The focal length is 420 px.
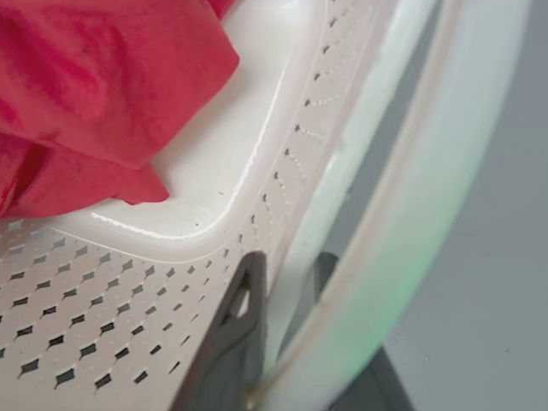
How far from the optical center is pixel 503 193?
1.196ft

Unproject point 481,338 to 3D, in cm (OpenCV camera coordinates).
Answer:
(19.3, 12.4, 37.9)

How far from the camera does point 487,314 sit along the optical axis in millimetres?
376

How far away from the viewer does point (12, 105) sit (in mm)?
187

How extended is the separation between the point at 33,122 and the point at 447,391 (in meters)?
0.397

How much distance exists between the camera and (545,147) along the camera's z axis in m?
0.358

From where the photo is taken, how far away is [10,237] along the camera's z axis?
0.229 m

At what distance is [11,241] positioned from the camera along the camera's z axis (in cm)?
22.7

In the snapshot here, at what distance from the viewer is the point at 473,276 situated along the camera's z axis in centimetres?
37.3

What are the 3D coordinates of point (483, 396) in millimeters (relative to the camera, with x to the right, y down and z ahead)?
(200, 182, 384)

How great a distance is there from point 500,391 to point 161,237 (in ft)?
1.143

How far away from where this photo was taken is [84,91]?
19.3 cm

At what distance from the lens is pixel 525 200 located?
36.4 cm

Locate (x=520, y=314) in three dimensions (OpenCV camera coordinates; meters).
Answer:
(0.225, 0.099, 0.374)
